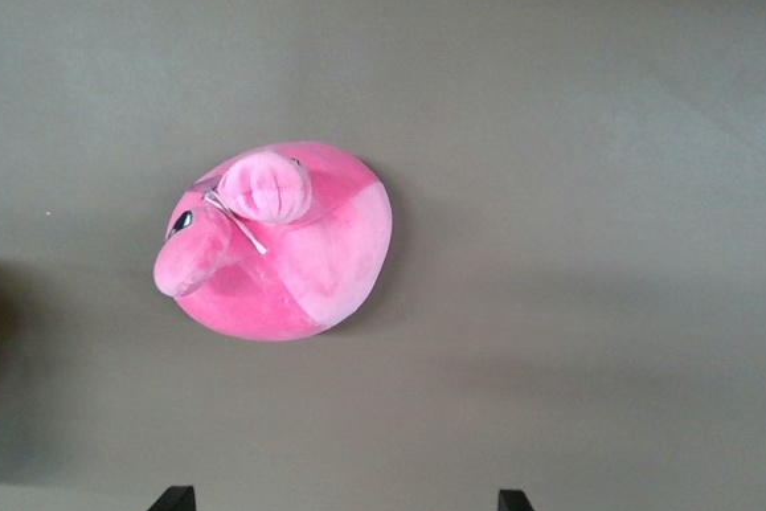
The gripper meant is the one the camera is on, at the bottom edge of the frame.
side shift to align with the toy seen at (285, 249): left by 55mm
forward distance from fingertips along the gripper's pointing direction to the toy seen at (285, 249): 190mm
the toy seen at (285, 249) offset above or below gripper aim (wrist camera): up by 83mm
